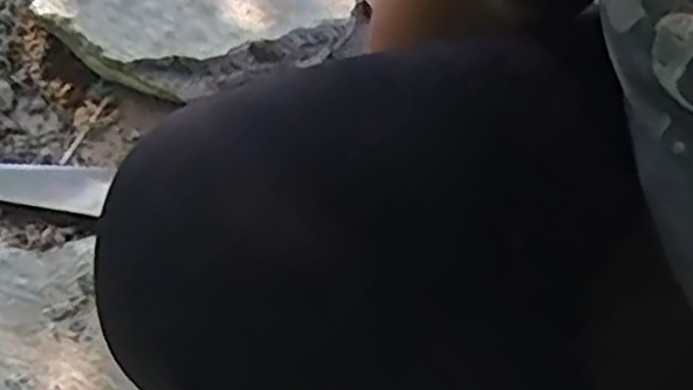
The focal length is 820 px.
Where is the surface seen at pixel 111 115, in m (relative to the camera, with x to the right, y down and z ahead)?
(-0.269, -0.091, 0.919)

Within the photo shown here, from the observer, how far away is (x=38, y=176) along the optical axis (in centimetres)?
85.4

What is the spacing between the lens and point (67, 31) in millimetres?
909

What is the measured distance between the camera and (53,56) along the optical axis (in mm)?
951

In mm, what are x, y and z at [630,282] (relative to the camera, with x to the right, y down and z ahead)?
(132, 41, 389)

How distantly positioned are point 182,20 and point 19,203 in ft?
0.89

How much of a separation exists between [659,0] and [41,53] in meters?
0.85

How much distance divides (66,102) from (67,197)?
0.14m

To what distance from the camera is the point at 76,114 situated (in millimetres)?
914

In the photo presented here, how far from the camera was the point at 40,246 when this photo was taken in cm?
79.0

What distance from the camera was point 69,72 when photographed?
3.092ft

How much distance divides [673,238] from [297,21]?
2.161 feet

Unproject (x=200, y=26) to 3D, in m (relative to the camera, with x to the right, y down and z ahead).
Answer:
(-0.164, -0.188, 0.901)

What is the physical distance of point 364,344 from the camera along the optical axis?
0.38 metres

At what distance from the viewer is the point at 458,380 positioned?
38.3cm

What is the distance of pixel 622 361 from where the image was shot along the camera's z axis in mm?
388
